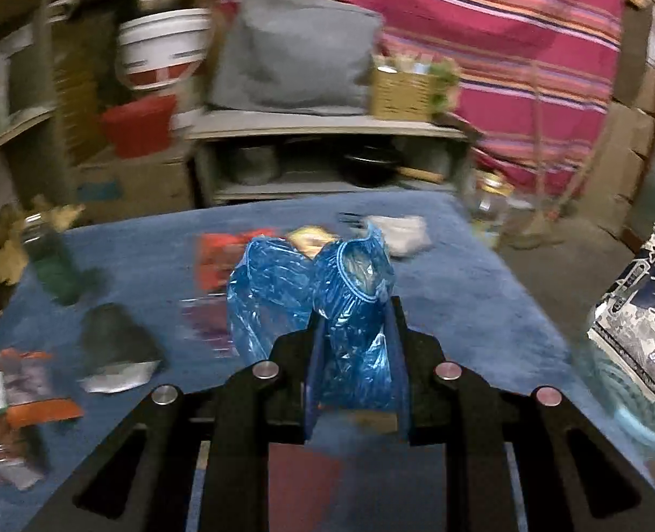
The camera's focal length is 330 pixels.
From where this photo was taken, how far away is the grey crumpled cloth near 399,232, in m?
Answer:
0.415 m
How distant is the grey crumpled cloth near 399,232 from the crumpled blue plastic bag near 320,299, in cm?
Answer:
31.5 cm
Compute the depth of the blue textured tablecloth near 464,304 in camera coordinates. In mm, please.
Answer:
349 mm
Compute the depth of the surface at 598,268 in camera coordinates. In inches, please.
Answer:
44.5 in
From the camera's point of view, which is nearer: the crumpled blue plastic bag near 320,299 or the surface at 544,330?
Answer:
The crumpled blue plastic bag near 320,299
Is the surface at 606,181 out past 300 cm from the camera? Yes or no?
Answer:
No
